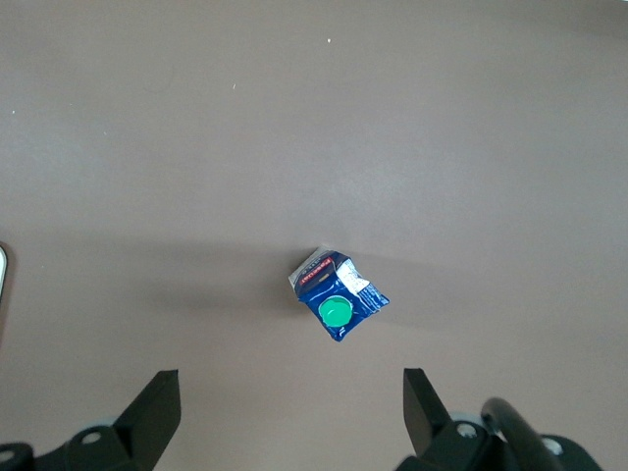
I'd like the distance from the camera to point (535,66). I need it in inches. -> about 22.4 in
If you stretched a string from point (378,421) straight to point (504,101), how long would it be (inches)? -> about 21.0 in
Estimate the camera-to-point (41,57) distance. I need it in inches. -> about 21.6 in
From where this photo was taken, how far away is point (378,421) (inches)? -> about 23.5 in
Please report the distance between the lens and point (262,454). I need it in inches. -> about 23.5 in
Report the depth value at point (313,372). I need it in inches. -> about 23.2 in
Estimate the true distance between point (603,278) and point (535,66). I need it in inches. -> about 13.6 in
